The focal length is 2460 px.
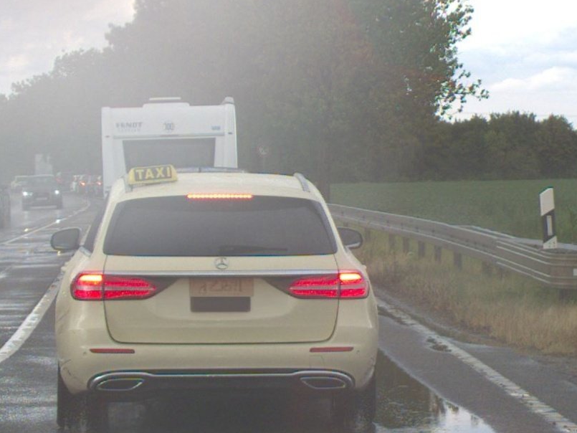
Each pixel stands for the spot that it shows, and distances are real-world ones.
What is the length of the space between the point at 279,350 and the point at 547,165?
32.1 feet

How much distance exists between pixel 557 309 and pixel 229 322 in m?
9.47

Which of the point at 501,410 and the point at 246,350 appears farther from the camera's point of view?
the point at 501,410

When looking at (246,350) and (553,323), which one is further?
(553,323)

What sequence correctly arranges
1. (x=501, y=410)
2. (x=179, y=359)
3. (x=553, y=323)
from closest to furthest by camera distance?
1. (x=179, y=359)
2. (x=501, y=410)
3. (x=553, y=323)

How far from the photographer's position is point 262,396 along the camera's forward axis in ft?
42.7

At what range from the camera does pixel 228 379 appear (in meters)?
13.1

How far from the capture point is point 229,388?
1307cm

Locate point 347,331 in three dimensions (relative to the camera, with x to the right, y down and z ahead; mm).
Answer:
(314, 614, 13208)

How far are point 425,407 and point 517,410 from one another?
2088 millimetres

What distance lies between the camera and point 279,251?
1320 cm

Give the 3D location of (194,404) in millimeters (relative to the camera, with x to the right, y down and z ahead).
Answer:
(-506, 1009, 13291)

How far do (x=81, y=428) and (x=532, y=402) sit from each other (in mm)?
3675

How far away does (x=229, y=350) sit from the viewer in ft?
43.0

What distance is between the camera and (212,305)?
43.4 feet

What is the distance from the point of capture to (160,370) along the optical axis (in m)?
13.1

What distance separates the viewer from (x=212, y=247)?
13.1m

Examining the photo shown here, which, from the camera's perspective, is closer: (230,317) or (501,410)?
(230,317)

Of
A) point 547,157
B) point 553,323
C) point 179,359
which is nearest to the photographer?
point 179,359

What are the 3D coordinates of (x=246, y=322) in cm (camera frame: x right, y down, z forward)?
(-23, 56, 1312)

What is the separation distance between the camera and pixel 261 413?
13.2m

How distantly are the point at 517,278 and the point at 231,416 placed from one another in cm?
1424

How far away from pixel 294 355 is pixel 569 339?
282 inches
